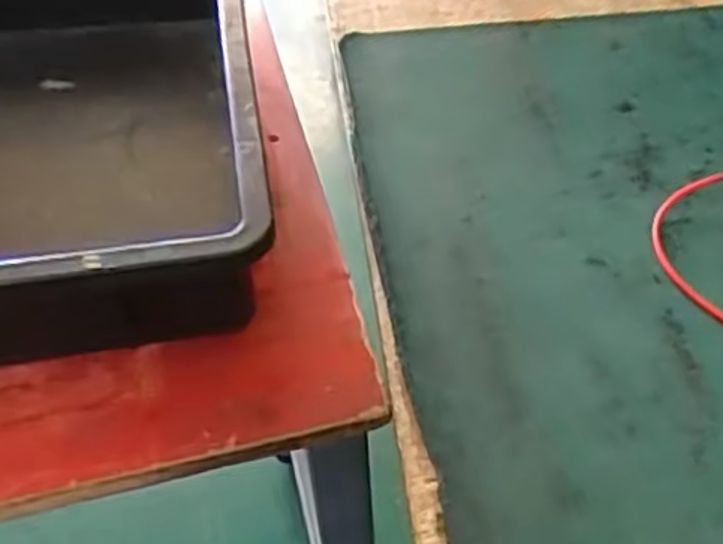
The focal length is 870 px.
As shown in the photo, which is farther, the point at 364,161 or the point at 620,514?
the point at 364,161

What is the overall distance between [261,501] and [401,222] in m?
0.732

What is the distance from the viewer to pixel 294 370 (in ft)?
1.589

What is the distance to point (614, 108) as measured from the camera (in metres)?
0.633

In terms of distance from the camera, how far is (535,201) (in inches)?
21.89

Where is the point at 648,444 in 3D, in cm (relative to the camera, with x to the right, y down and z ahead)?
(14.8, 8.9, 42.7)

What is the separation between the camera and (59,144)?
61.9 centimetres

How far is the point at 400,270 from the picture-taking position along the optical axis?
0.523 meters

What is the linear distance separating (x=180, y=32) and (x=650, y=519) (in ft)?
1.698

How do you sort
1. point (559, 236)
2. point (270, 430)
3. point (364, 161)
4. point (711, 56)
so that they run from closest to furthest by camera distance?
point (270, 430) < point (559, 236) < point (364, 161) < point (711, 56)

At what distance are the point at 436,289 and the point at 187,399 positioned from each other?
151 millimetres

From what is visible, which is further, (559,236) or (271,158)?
(271,158)

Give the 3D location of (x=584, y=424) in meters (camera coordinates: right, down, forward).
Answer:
(0.116, 0.080, 0.439)

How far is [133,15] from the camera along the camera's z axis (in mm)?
706

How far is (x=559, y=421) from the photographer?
17.40 inches

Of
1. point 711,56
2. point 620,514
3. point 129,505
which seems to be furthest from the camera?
point 129,505

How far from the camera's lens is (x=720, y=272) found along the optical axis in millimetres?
508

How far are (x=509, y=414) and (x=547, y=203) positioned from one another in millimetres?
168

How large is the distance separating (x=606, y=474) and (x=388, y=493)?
0.719 metres

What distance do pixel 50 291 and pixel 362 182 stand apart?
22.1 cm

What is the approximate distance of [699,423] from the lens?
43.2 cm

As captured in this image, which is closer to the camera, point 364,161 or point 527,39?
point 364,161

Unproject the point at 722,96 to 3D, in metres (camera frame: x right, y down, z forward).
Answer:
(0.277, -0.135, 0.635)
